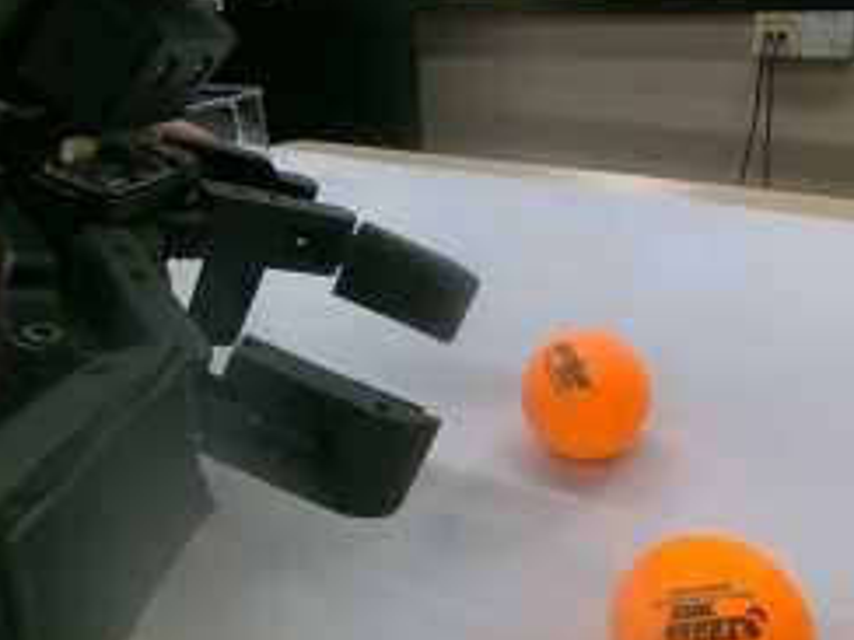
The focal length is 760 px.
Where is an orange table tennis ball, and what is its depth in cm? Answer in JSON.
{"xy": [708, 624], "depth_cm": 13.7}
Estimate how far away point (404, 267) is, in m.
0.226
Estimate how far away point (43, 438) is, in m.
0.067
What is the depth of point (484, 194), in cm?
50.3
